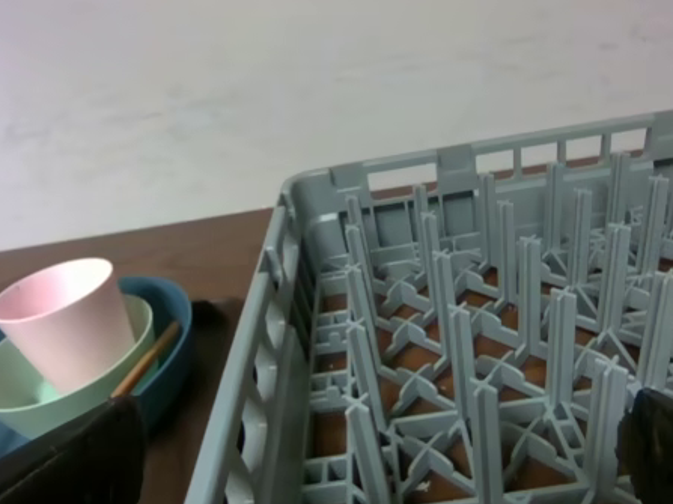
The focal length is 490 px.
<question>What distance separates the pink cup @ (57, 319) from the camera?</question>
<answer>32.0 centimetres</answer>
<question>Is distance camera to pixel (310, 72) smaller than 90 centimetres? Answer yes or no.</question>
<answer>yes</answer>
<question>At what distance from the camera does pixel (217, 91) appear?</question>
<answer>57.5 centimetres</answer>
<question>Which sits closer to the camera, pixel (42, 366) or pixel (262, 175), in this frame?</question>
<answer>pixel (42, 366)</answer>
